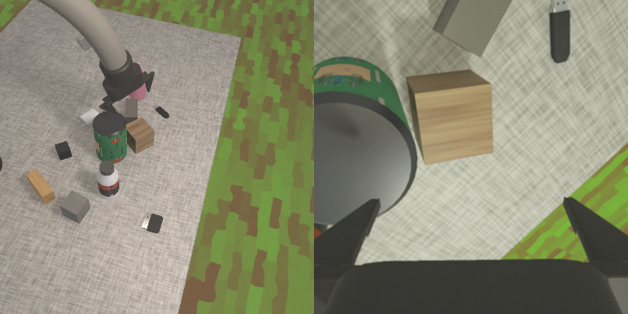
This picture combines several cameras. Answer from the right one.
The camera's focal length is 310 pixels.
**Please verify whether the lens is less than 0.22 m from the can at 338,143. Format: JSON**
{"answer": true}

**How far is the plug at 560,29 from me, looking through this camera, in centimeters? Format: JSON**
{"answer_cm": 26.1}

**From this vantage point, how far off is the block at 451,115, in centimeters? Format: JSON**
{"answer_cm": 21.9}

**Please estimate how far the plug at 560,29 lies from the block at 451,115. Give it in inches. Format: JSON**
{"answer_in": 4.9}

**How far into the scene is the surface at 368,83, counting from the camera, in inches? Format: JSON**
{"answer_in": 6.8}

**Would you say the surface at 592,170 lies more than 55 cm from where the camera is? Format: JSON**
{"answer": false}

